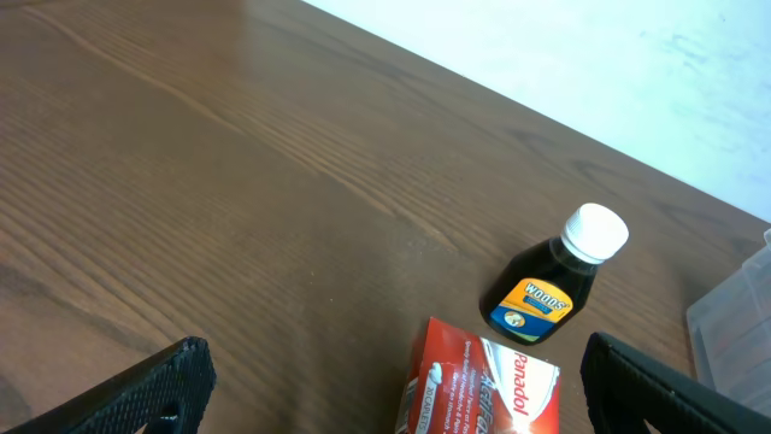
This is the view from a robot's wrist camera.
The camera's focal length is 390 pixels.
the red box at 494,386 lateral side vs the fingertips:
right
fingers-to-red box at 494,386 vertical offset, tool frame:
10.7 cm down
